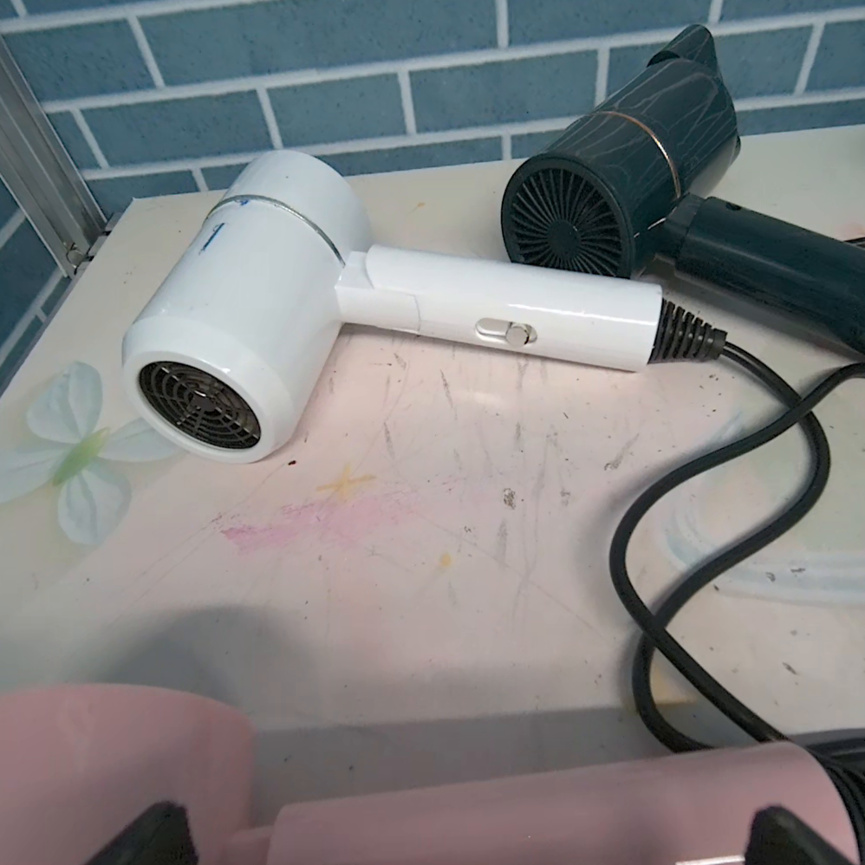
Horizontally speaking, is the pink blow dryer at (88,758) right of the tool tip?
No

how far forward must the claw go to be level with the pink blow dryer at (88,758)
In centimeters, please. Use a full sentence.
Along the tool axis, the pink blow dryer at (88,758) sits beyond the tool tip by 1.9 centimeters.

